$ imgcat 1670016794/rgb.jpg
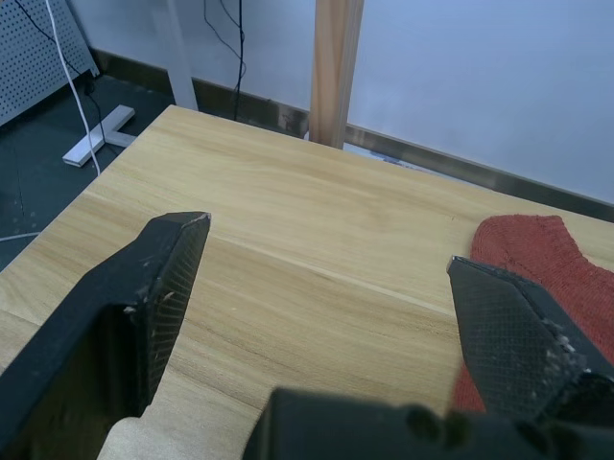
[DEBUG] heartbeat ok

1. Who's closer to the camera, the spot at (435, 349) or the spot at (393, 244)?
The spot at (435, 349)
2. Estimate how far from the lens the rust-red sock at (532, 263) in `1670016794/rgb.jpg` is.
210 millimetres
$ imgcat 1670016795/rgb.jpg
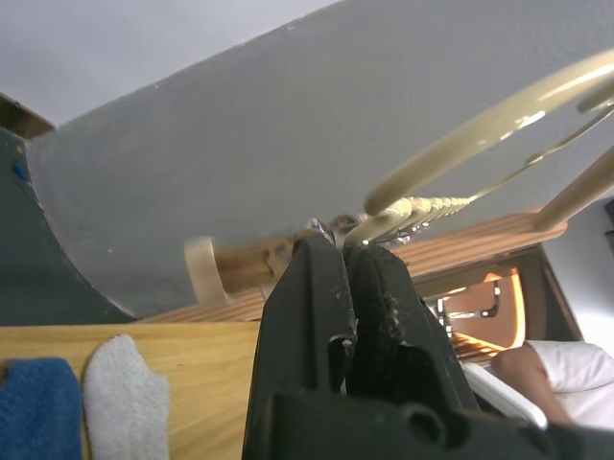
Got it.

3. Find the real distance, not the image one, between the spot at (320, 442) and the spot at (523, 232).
492 millimetres
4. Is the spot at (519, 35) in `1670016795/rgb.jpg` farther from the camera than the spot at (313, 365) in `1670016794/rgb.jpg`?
Yep
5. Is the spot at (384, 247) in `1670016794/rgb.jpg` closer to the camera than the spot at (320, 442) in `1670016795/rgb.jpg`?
Nope
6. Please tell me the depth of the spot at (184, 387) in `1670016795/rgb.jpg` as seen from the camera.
365 millimetres
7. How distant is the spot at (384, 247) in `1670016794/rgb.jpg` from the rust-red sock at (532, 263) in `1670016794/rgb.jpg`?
85 millimetres
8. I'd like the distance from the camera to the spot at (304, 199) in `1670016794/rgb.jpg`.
284 millimetres
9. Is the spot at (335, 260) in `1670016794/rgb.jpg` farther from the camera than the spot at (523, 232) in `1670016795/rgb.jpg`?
Nope
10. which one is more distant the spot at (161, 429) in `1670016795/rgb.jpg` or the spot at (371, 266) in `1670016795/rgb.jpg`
The spot at (161, 429) in `1670016795/rgb.jpg`
